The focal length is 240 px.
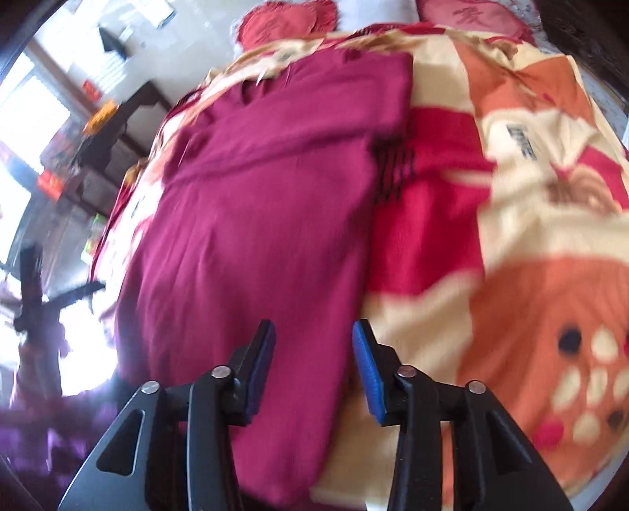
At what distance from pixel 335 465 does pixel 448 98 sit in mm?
365

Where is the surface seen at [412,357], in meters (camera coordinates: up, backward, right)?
(-0.057, -0.131, 0.059)

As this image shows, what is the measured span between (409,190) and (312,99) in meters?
0.174

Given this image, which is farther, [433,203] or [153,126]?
[153,126]

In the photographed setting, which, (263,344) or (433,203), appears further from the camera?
(433,203)

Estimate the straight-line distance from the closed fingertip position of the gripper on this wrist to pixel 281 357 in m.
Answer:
0.048

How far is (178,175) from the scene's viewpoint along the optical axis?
0.337 metres

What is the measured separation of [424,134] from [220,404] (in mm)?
253

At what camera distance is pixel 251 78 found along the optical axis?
0.331 metres

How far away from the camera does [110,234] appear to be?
1.277 ft

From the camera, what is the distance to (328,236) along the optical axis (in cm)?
18.0

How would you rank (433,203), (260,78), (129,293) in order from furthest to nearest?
(260,78) → (129,293) → (433,203)

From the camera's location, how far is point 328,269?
0.558ft

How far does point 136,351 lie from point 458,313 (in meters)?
0.334

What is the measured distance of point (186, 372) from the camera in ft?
0.618

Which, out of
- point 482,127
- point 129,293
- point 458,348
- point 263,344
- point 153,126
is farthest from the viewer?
point 153,126

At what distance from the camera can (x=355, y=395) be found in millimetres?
137

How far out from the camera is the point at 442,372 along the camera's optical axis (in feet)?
0.399

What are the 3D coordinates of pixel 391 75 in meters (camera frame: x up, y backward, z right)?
(0.209, -0.198, 0.084)

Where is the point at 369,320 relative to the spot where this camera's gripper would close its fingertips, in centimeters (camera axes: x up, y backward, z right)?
(0.0, -2.1, 3.4)

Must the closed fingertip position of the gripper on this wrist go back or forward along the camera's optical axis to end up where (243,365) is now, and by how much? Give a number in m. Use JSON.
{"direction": "back", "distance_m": 0.048}

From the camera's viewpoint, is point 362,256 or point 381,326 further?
point 362,256

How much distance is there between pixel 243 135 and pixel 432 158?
24.9 centimetres

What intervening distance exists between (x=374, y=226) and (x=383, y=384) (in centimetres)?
13.4

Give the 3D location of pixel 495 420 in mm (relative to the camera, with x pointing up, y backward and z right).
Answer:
(-46, -45, 53)

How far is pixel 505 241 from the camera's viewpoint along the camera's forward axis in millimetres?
137

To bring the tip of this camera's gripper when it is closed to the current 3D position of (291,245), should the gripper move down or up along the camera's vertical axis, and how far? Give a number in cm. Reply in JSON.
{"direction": "up", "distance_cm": 5.1}
